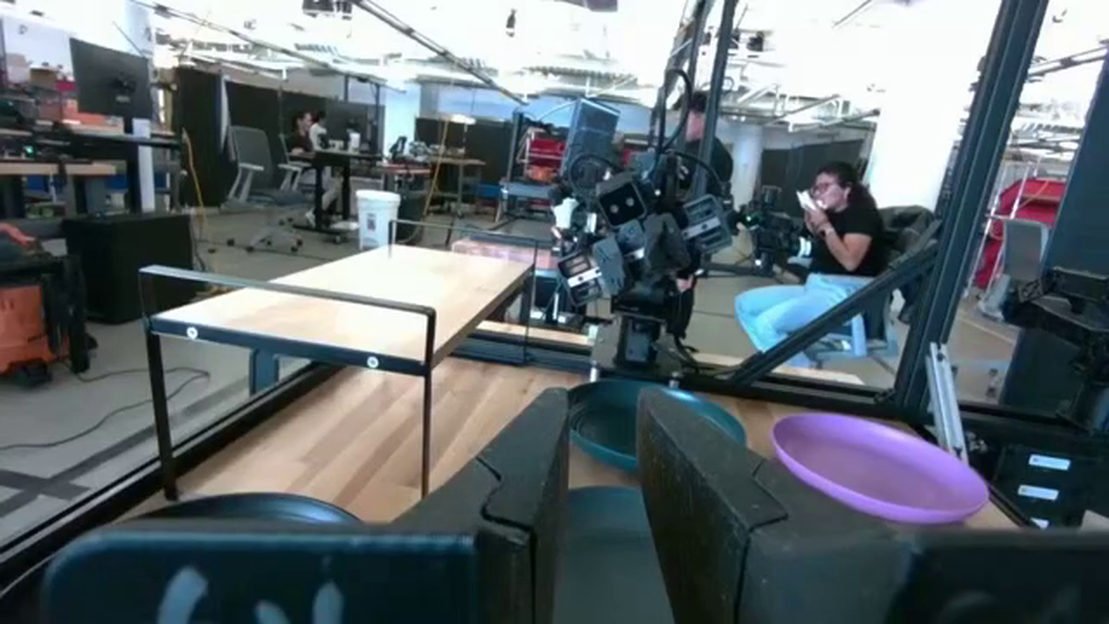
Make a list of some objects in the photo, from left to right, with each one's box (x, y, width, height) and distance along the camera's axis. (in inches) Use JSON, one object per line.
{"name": "computer monitor", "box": [71, 38, 81, 82], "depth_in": 132.5}
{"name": "black plate", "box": [144, 492, 218, 33], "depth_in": 15.4}
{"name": "office chair", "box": [224, 127, 86, 126], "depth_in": 186.2}
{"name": "office chair", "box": [277, 133, 33, 58], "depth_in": 190.3}
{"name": "computer monitor", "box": [326, 101, 45, 38], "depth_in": 187.2}
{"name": "white bucket", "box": [357, 189, 43, 61], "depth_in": 182.0}
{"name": "dark green bowl", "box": [568, 380, 177, 93], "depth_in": 26.0}
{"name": "purple plate", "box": [771, 414, 218, 109], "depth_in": 23.5}

